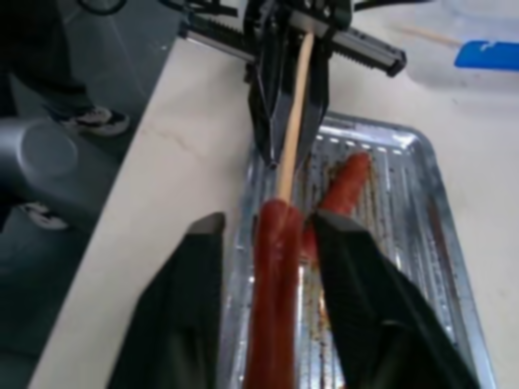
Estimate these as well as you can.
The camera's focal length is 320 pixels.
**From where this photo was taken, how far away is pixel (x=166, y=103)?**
Estimated at 23.7cm.

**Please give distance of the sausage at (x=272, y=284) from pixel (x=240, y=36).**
13.2cm or so.

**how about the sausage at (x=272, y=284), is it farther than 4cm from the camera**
Yes.

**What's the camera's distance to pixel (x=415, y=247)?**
Pixel (x=415, y=247) sits about 19.7cm away.

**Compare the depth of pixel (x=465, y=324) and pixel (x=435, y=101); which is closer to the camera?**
Pixel (x=465, y=324), by the look of it.

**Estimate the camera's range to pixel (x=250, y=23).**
The camera is 16.3cm from pixel (x=250, y=23).

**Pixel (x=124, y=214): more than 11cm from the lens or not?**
Yes.

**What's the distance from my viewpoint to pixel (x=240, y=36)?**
16.6cm.

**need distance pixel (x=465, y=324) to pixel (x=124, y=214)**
It comes to 20.0cm.

